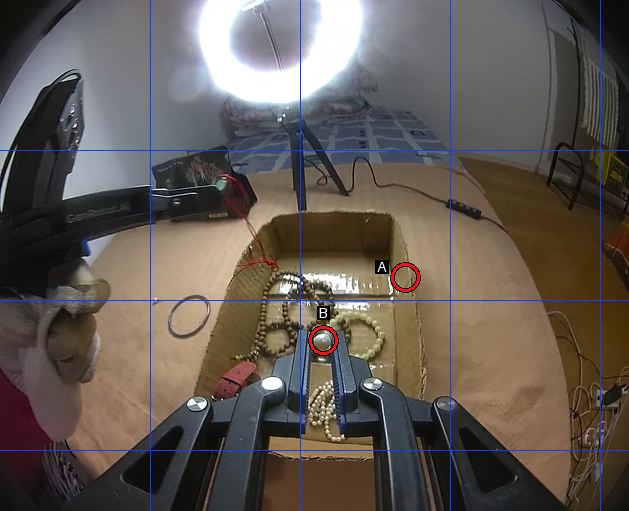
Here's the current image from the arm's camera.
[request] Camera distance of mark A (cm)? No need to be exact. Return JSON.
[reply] {"estimate_cm": 23}
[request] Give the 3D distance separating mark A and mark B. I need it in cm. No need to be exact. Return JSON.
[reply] {"estimate_cm": 12}
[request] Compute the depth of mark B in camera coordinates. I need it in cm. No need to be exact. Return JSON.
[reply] {"estimate_cm": 14}
